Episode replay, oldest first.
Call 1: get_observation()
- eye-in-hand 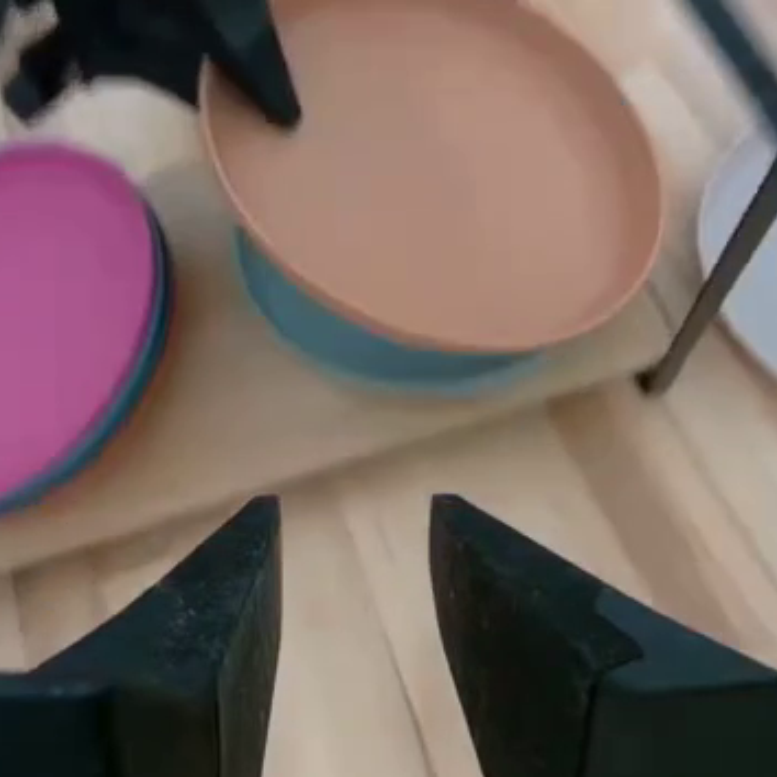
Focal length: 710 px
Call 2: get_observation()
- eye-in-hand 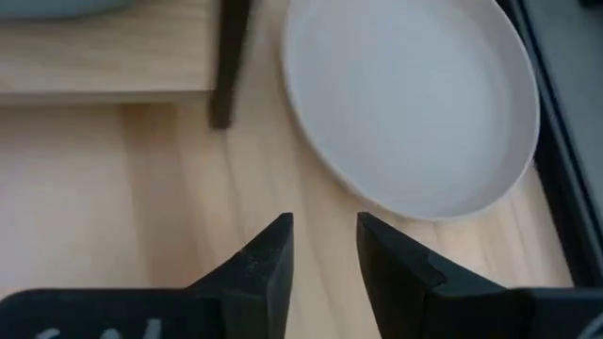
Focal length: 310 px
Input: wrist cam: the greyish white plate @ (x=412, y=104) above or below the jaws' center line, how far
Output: Up 0.9 inches
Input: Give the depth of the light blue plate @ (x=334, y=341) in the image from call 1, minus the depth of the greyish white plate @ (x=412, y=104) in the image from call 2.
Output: 3.9 inches
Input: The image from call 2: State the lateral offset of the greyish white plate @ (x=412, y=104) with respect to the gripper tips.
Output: Right 2.6 inches
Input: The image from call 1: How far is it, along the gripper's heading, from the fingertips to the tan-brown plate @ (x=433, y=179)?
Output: Roughly 8.6 inches
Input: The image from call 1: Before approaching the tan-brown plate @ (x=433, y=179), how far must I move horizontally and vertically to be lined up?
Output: Right 1.8 inches and up 1.5 inches
